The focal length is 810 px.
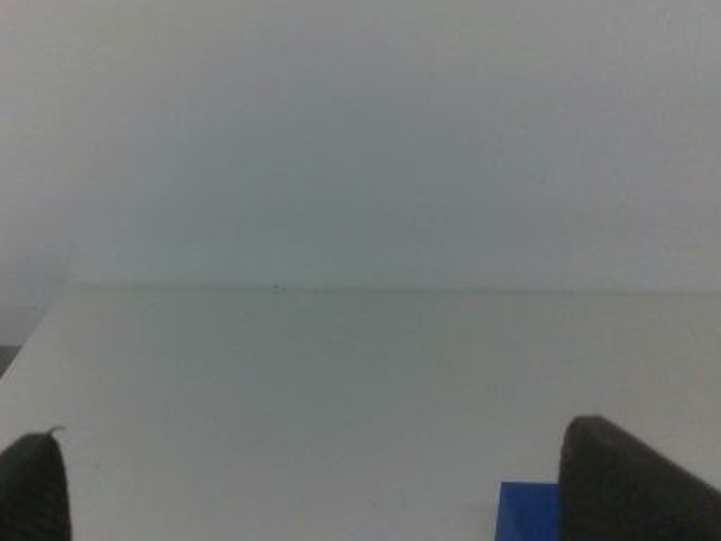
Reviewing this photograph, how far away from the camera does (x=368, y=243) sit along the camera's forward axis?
63.8cm

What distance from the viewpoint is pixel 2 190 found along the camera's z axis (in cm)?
60.5

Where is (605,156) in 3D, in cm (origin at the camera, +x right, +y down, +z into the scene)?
(18.0, -8.4, 62.0)

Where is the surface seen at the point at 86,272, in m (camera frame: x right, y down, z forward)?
(-0.221, 0.001, 0.636)

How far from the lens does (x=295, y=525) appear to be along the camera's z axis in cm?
39.5

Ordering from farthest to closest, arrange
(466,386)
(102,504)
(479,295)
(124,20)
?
1. (479,295)
2. (124,20)
3. (466,386)
4. (102,504)

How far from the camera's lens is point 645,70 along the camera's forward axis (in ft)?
1.957

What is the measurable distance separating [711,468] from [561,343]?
0.146 metres

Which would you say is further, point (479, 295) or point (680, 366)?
point (479, 295)

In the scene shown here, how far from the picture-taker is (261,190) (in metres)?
0.616

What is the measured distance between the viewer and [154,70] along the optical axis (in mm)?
575

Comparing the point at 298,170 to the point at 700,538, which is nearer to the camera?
the point at 700,538

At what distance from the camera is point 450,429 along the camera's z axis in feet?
1.572

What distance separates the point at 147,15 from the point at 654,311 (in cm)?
43.3

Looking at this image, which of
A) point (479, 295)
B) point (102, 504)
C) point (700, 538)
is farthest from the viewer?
point (479, 295)

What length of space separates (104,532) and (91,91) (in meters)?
0.332

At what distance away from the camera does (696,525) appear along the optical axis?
0.088m

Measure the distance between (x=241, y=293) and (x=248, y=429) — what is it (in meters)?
0.185

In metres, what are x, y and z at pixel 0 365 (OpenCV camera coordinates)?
(-0.283, 0.075, 0.615)

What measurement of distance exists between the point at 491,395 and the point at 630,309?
6.99 inches

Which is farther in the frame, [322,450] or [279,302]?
[279,302]

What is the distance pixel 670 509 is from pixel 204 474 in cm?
36.6

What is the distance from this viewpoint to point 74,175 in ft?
1.980
